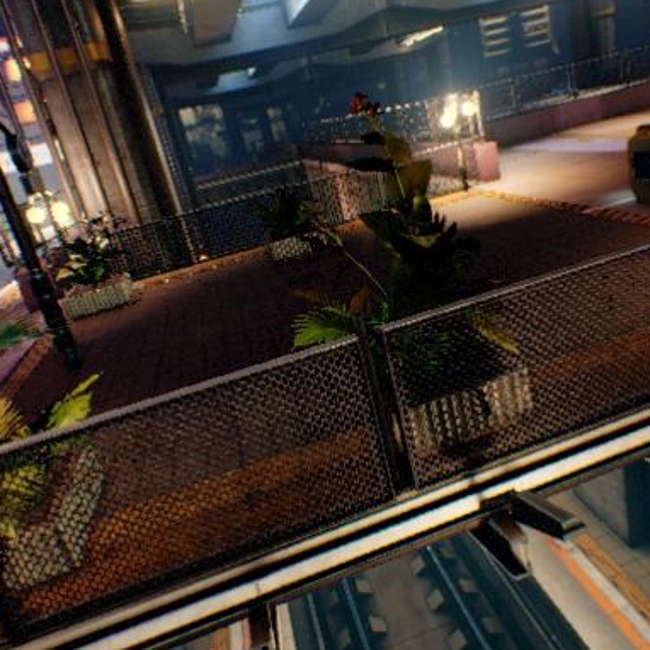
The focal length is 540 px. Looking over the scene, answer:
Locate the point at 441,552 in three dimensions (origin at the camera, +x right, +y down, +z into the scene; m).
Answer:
(2.68, 5.07, 12.75)

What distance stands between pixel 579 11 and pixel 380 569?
39.4 metres

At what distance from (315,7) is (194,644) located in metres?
27.0

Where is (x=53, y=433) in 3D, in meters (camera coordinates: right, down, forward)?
(-1.44, 0.56, 3.03)

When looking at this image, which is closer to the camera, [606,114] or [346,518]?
[346,518]

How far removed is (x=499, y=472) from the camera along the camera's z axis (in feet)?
13.0

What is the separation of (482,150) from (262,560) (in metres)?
11.8

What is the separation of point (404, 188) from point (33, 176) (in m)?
6.12

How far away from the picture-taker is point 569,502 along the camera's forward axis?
11.6 m

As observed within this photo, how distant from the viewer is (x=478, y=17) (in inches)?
1349

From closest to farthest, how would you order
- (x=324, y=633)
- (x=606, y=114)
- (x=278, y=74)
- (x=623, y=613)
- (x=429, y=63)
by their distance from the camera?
(x=623, y=613) < (x=324, y=633) < (x=606, y=114) < (x=278, y=74) < (x=429, y=63)

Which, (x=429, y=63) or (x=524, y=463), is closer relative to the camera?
(x=524, y=463)

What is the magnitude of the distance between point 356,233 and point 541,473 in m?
8.12

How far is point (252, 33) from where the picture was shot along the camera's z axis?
3054cm

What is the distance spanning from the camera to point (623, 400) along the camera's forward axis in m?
3.86

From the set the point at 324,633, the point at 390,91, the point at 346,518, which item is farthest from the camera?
the point at 390,91

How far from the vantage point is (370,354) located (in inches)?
137

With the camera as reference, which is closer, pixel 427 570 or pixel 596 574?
pixel 596 574

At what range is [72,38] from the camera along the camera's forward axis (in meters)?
10.7

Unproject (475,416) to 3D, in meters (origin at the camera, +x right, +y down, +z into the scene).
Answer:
(1.11, 0.64, 4.00)

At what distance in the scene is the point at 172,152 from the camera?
32.3m

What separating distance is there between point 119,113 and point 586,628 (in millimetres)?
13193

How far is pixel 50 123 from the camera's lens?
1206 cm
